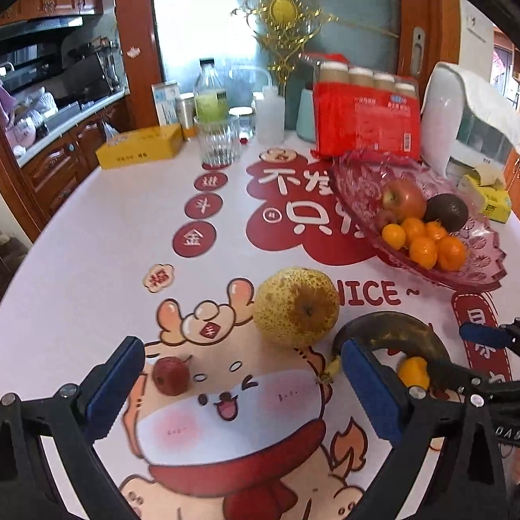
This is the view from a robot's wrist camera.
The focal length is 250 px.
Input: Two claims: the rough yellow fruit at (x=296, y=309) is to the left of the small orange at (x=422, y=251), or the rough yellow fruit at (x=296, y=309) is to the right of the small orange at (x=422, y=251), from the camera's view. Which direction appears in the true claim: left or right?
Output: left
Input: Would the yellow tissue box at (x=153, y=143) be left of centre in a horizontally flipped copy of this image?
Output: no
